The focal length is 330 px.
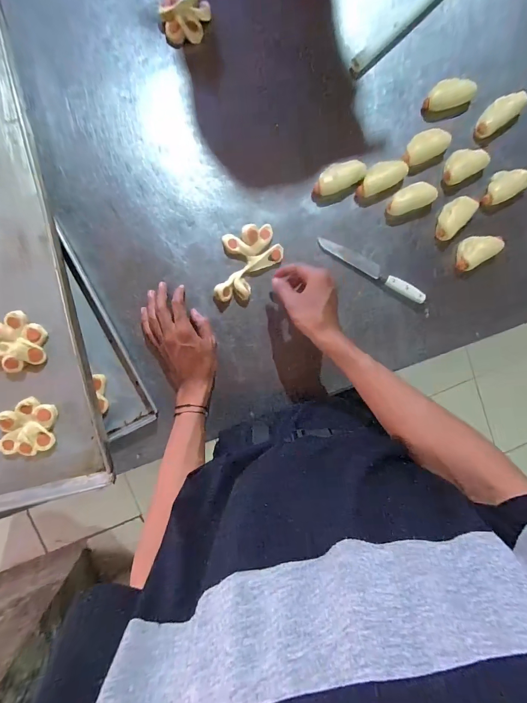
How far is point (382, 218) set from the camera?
576 millimetres

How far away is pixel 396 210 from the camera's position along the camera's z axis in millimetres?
568

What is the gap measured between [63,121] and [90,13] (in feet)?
0.56

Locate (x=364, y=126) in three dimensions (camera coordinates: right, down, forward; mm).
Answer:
(173, -385, 570)

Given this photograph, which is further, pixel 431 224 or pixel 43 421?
pixel 431 224

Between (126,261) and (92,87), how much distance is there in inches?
10.74

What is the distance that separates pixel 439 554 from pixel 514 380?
2.09 metres

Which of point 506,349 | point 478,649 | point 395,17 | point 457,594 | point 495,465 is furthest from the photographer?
point 506,349

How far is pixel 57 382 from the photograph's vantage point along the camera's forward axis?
0.51 metres

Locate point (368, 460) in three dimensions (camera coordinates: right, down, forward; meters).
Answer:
(0.117, 0.121, 0.370)

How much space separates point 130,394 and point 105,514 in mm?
1291

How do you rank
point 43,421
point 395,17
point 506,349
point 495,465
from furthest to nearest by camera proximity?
1. point 506,349
2. point 395,17
3. point 43,421
4. point 495,465

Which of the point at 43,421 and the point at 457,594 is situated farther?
the point at 43,421

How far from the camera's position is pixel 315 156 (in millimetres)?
570

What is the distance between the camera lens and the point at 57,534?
144.7cm

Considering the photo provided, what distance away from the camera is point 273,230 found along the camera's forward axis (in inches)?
22.23

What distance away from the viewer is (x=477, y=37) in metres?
0.57

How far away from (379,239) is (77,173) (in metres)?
0.50

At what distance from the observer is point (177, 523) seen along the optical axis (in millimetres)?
352

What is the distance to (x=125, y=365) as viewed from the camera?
53.8 cm

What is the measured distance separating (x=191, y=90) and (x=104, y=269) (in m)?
0.32

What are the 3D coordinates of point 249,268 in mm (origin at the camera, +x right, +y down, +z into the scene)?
(-23, -137, 548)

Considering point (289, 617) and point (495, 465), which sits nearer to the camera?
point (289, 617)
